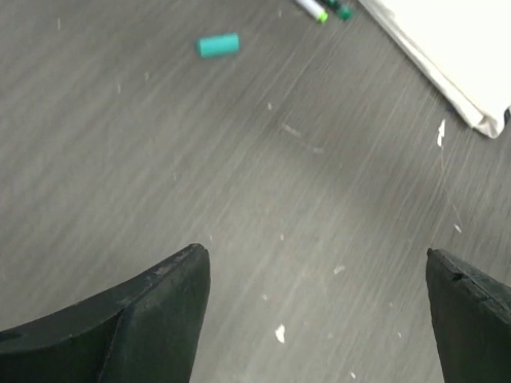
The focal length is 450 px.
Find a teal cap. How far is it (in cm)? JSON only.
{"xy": [222, 44], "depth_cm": 33.3}
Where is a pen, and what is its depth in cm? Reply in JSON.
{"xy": [303, 0], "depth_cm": 37.6}
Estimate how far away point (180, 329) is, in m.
0.118
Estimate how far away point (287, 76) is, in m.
0.359
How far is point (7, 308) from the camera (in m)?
0.248
